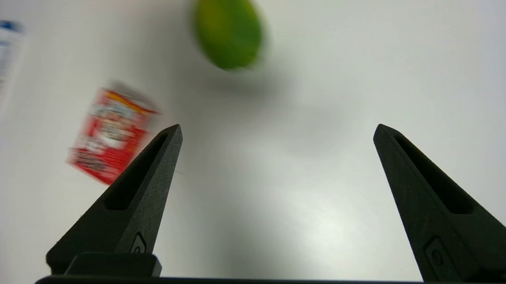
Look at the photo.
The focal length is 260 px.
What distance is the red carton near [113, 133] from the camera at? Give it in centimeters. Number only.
24.9
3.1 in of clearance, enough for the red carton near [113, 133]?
Yes
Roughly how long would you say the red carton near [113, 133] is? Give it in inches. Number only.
3.4
